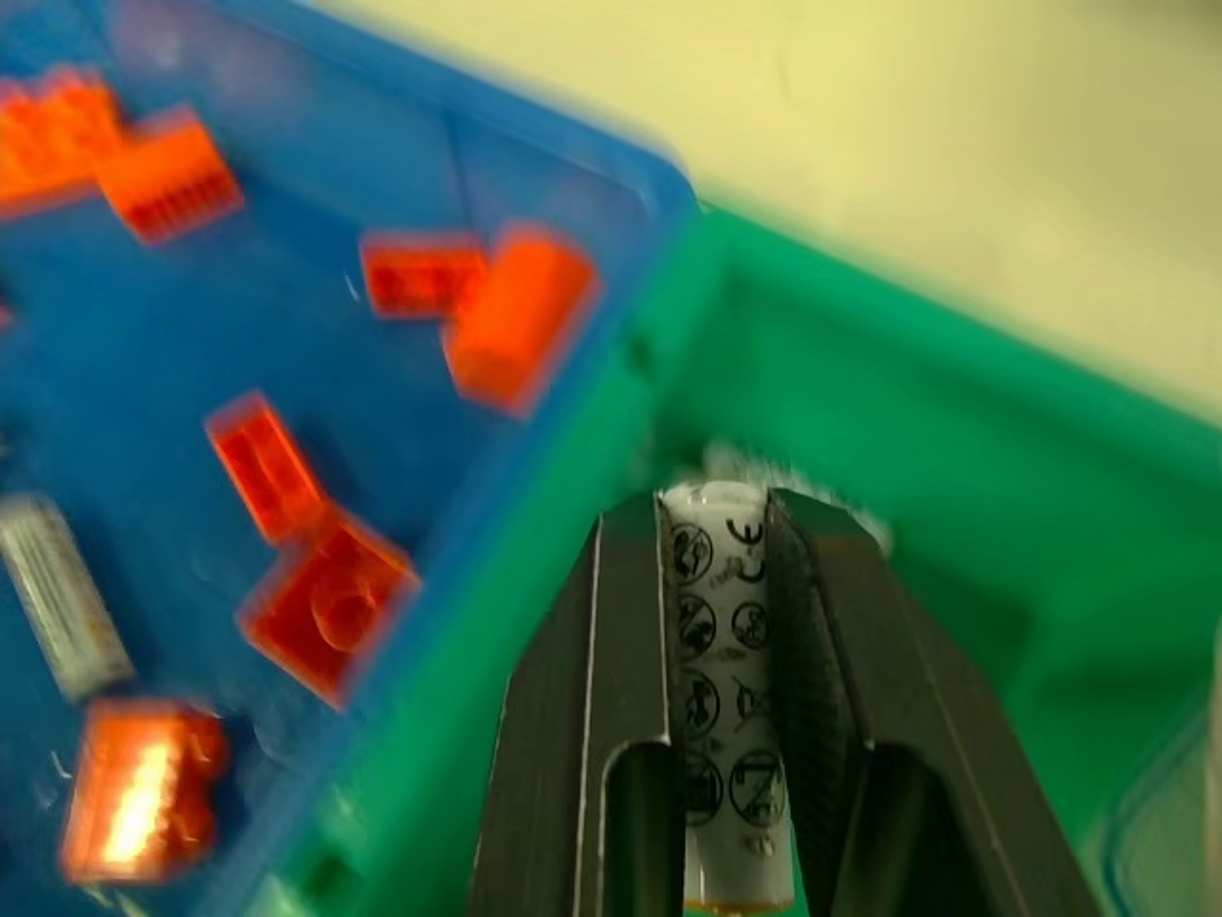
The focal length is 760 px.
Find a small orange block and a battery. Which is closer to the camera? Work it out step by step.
Small orange block: at (142, 822), depth ≈ 15.8 cm
Battery: at (73, 629), depth ≈ 18.1 cm
Comparison: 15.8 < 18.1
Closer: small orange block
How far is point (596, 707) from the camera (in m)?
0.061
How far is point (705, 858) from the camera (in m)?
0.077
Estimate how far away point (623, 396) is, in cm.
13.3
